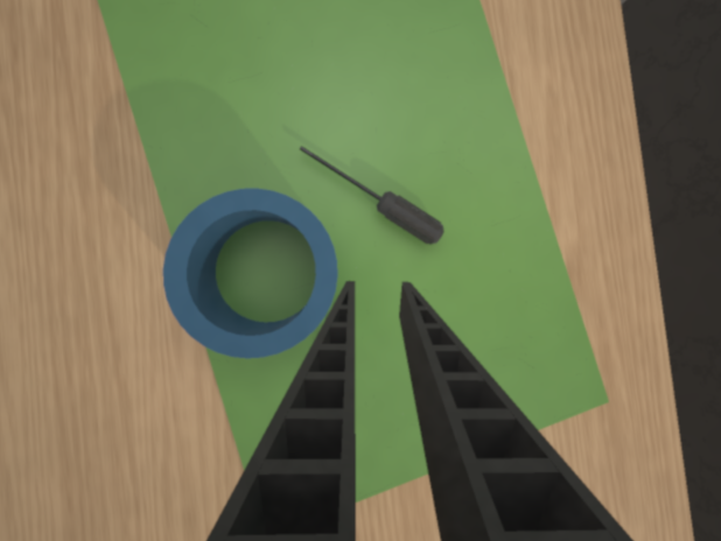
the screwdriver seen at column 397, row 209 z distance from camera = 9in.
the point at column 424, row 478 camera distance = 10in.
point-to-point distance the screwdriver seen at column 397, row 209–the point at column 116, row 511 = 12in.
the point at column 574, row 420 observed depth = 11in.
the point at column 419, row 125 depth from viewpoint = 10in.
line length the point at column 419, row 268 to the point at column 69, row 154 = 11in.
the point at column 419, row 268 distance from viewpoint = 10in.
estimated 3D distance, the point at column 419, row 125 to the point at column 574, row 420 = 11in.
